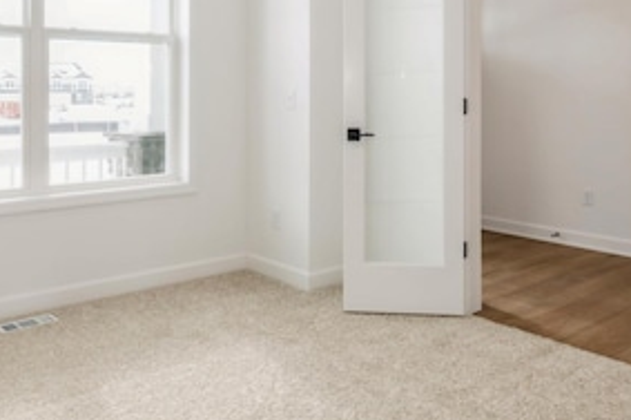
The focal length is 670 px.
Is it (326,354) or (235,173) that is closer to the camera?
(326,354)

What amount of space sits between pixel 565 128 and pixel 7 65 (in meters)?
4.26

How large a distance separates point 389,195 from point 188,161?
4.35ft

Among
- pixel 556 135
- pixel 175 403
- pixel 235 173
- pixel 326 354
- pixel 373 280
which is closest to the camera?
pixel 175 403

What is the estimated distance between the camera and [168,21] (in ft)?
13.9

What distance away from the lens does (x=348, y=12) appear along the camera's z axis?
372 centimetres

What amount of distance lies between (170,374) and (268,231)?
1672mm

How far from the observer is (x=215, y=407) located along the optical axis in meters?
2.70

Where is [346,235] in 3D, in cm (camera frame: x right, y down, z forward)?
(16, 13, 386)

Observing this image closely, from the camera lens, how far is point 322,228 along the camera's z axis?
14.2 feet

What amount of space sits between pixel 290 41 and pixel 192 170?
3.46ft

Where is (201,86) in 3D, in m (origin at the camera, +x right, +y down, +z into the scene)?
(-0.75, -0.82, 4.30)

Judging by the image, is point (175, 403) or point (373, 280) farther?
point (373, 280)

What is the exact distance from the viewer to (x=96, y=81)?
3.96 metres

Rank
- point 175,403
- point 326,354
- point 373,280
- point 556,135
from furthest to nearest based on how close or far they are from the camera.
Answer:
point 556,135, point 373,280, point 326,354, point 175,403

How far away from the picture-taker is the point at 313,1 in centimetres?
404

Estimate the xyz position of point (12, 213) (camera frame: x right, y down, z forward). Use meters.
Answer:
(-1.66, 0.02, 3.56)

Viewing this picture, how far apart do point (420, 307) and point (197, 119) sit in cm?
179

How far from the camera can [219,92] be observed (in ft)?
14.5

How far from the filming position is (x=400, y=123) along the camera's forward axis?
387 centimetres

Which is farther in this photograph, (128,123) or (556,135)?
(556,135)

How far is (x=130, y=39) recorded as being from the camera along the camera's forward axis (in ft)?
13.2

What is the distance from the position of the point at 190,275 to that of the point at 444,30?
2194 millimetres
